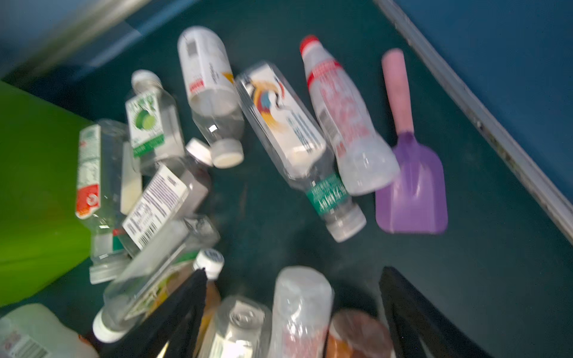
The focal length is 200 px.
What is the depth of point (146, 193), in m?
0.262
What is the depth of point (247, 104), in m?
0.234
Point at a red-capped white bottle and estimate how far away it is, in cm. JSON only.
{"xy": [369, 168], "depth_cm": 18.7}
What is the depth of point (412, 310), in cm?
6.9
